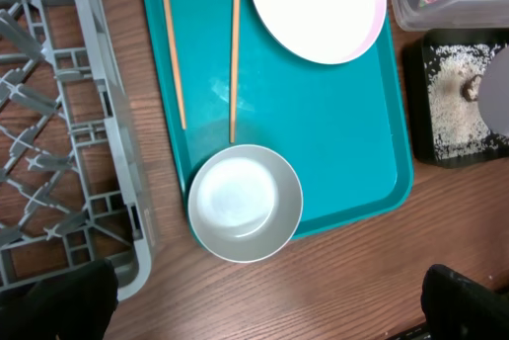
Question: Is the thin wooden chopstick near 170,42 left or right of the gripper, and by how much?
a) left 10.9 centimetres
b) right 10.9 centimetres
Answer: a

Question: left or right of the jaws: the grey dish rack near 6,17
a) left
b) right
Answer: a

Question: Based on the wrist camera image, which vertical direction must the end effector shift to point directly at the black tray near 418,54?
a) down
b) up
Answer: b

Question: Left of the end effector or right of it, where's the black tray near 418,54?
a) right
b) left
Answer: a

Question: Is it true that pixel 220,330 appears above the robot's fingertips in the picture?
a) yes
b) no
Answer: b

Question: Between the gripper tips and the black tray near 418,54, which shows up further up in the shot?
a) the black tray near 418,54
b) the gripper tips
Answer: a

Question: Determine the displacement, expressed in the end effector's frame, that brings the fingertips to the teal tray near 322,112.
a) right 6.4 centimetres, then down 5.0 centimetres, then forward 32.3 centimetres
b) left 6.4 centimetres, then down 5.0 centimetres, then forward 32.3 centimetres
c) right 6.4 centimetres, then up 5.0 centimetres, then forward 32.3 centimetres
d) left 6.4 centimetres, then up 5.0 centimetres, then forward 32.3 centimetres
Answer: a

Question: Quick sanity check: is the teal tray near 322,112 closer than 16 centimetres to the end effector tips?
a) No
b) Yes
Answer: a

